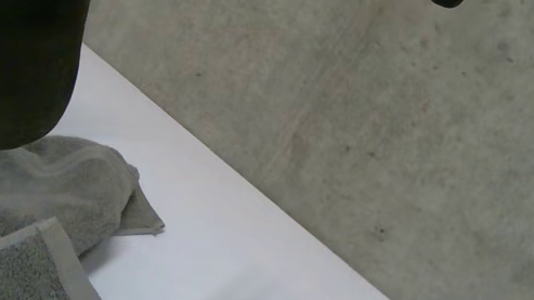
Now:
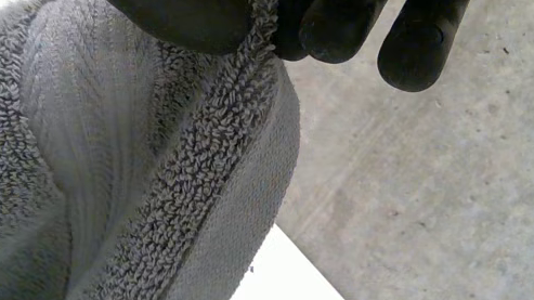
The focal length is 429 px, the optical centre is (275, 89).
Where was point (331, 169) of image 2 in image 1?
[286, 116]
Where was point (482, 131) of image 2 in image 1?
[417, 64]
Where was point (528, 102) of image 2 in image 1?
[453, 34]
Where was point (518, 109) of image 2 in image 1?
[445, 42]
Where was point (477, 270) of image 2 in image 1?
[421, 187]
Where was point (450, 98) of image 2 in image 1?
[386, 37]
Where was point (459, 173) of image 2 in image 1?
[400, 105]
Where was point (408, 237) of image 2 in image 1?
[360, 168]
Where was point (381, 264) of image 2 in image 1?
[339, 195]
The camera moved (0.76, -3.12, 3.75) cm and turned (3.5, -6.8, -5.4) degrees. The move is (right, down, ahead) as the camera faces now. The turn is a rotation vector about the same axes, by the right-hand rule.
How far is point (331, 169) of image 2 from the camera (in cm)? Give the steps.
Same point in image 1: (286, 116)
Lens distortion: small
Corrected for the turn = (286, 116) rotated by (-3.5, 6.8, 5.4) degrees = (334, 146)
Shift in y = 146 - 169 = -23 px
Pixels from centre = 146 - 89 = 57 px
Depth = (focal length · move down - pixels from centre · move ahead) / shift = (429 · (-3.12) - 57 · 3.75) / (-23) = (-1338.48 - 213.75) / (-23) = -1552.23 / (-23) = 67.5 cm
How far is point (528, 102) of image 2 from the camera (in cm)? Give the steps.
Same point in image 1: (453, 34)
Lens distortion: small
Corrected for the turn = (453, 34) rotated by (-3.5, 6.8, 5.4) degrees = (518, 78)
Shift in y = 78 - 102 = -24 px
Pixels from centre = 78 - 89 = -11 px
Depth = (focal length · move down - pixels from centre · move ahead) / shift = (429 · (-3.12) - (-11) · 3.75) / (-24) = (-1338.48 - (-41.25)) / (-24) = -1297.23 / (-24) = 54.1 cm
